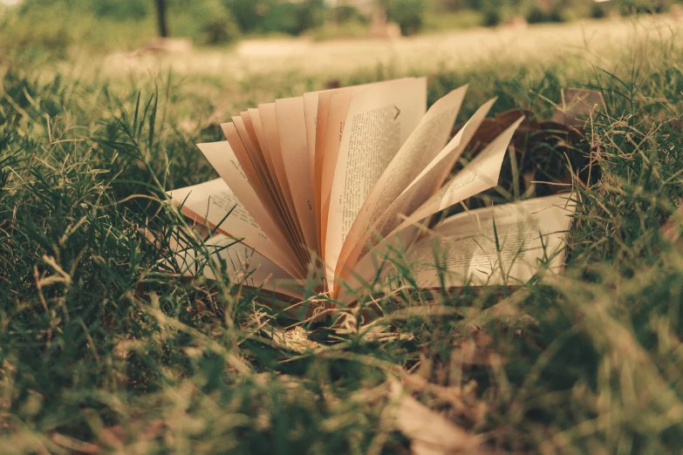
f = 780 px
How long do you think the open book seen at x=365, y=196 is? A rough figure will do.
23 centimeters

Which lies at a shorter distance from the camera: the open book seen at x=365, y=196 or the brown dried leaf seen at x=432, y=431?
the brown dried leaf

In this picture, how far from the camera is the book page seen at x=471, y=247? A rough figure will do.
46 centimeters

